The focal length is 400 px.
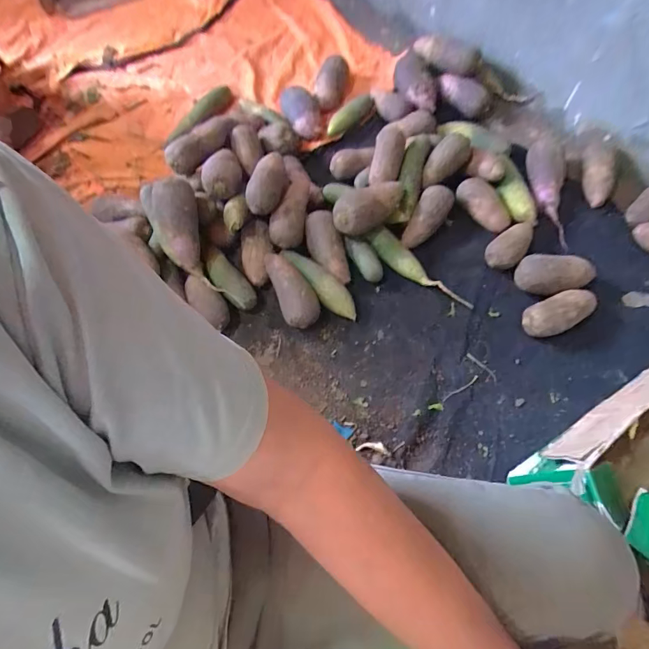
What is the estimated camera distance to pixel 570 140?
0.927 m

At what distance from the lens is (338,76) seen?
94.5 centimetres

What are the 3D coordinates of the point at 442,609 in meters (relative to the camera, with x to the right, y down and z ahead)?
(0.078, 0.188, 0.267)

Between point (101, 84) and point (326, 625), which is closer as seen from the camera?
point (326, 625)

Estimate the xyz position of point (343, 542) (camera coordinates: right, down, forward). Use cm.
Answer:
(1.3, 14.8, 27.4)

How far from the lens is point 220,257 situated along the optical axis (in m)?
0.845

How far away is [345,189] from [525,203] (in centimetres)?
37.4

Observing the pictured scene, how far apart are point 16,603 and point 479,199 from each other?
36.00 inches

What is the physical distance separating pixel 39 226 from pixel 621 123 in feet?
3.587

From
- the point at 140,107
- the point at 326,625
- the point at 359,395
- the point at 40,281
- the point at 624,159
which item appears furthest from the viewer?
the point at 140,107

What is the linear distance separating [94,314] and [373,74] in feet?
3.611

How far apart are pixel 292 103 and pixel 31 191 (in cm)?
95.3

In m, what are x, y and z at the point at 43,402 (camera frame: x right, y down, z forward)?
(-0.104, 0.029, 0.150)

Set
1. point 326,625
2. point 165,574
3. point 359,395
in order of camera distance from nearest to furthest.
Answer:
1. point 165,574
2. point 326,625
3. point 359,395

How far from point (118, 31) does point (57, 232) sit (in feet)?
4.008

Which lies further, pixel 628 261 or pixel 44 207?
pixel 628 261

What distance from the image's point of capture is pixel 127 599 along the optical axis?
196 millimetres

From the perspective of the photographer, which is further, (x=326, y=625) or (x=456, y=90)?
(x=456, y=90)

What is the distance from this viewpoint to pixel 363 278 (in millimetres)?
839

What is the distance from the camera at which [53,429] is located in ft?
0.512

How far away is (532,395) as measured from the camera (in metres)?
0.753

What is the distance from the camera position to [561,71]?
2.909 ft

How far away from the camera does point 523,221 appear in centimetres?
83.4
